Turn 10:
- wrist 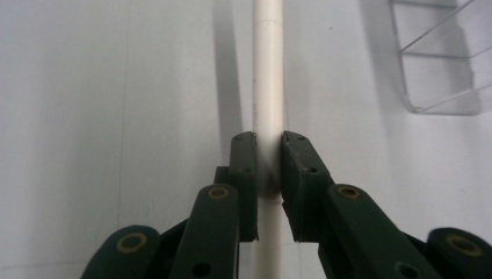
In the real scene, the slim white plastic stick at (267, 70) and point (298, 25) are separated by 94 mm, point to point.
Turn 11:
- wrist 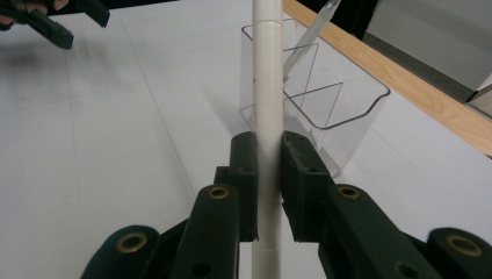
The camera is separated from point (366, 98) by 193 mm.
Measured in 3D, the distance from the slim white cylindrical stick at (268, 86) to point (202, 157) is 173 mm.
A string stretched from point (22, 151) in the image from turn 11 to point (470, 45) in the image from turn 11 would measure 1773 mm.
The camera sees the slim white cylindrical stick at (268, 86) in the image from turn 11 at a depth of 93 mm.
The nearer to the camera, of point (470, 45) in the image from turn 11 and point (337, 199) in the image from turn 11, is point (337, 199) in the image from turn 11.
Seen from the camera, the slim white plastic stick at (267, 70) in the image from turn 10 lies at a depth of 90 mm.
